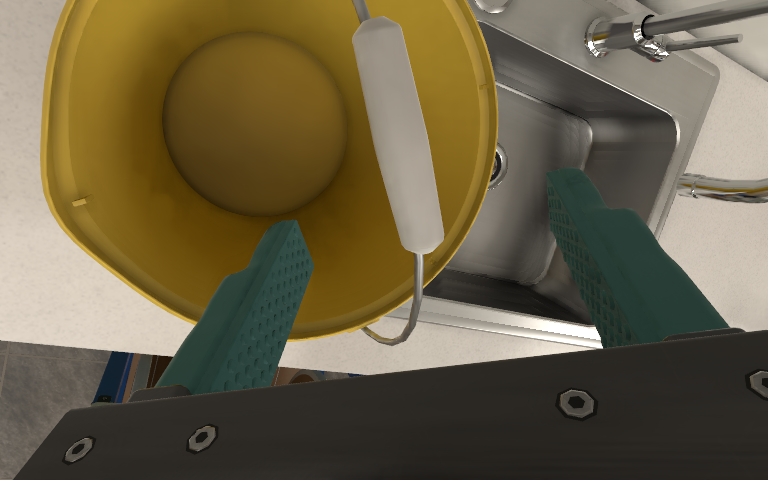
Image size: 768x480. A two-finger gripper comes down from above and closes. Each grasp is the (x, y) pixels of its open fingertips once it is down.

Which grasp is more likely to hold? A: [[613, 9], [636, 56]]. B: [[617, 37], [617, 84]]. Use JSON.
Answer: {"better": "A", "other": "finger_hits_object"}

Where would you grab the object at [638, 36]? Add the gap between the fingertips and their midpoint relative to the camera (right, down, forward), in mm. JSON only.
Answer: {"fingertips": [[621, 57], [624, 6]], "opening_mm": 62, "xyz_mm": [315, -274, 610]}

